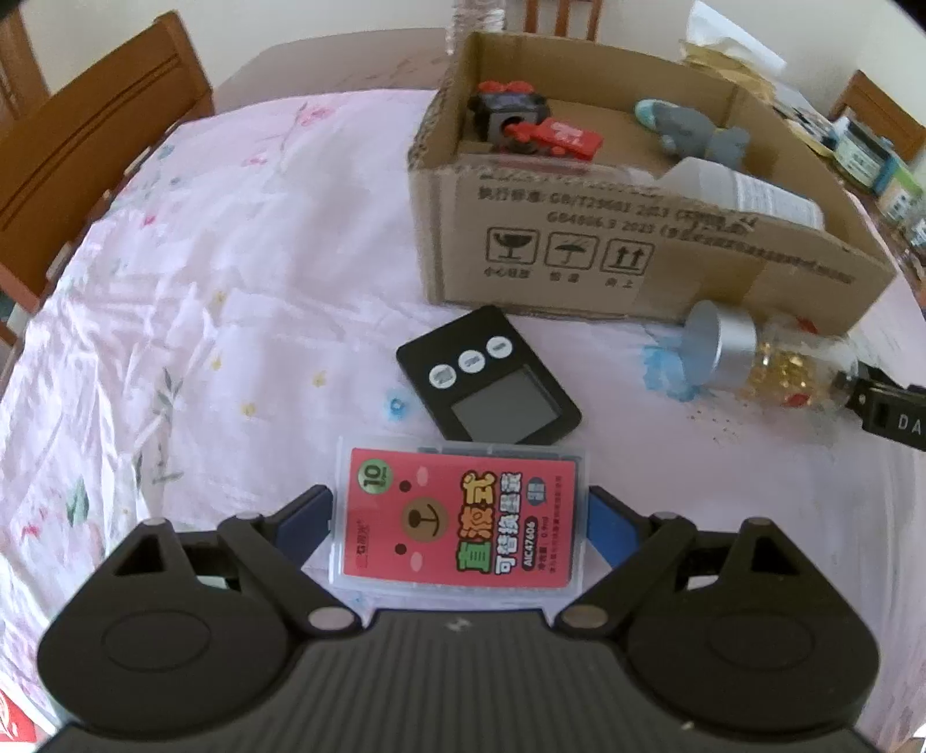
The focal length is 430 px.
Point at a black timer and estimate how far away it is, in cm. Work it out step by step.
Pixel: (489, 377)
Edges: (434, 421), (538, 357)
Apparent size = √((538 − 434)² + (421 − 357)²) = 122 px
True size ≈ 5.1 cm
Depth = focal length × true size ÷ apparent size = 430 × 5.1 ÷ 122 = 18.0 cm
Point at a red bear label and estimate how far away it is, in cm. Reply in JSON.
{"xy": [460, 516], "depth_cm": 13.0}
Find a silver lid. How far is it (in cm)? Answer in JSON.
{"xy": [746, 359], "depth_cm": 15.2}
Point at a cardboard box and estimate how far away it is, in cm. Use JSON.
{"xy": [579, 232], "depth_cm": 15.3}
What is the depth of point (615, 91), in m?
0.287
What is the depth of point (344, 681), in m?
0.045
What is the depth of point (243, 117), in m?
0.308
